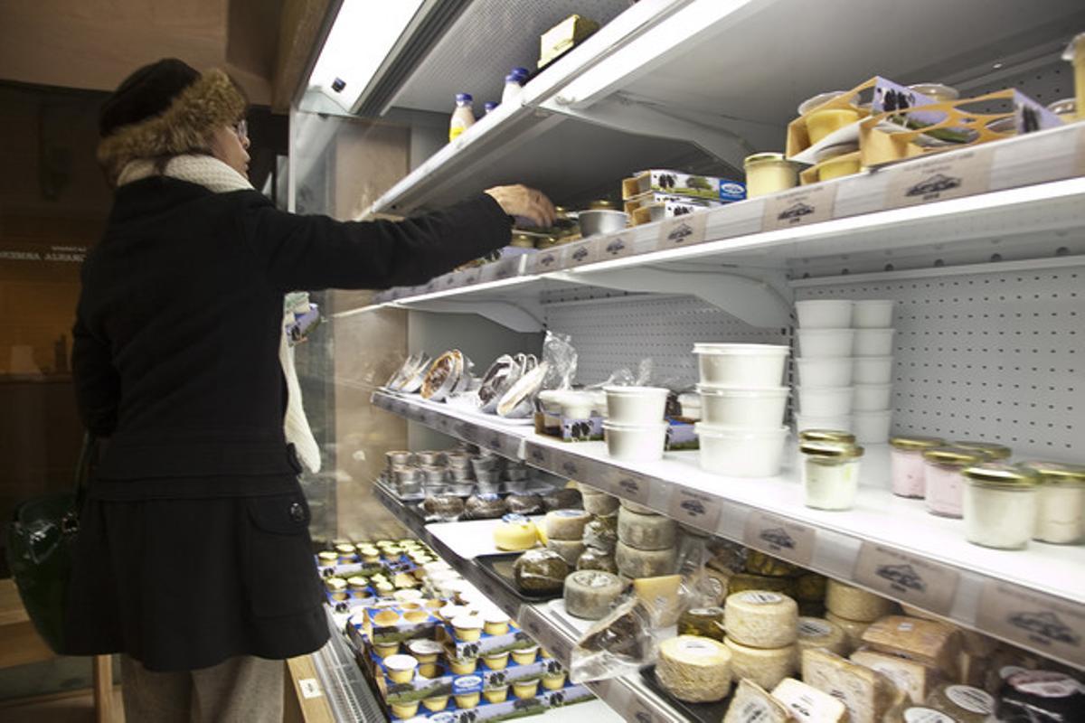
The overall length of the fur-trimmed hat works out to 0.25 meters.
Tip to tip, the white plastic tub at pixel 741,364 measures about 0.12 meters.
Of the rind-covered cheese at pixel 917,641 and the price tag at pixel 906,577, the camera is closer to the price tag.
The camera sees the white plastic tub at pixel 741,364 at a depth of 1.35 meters.
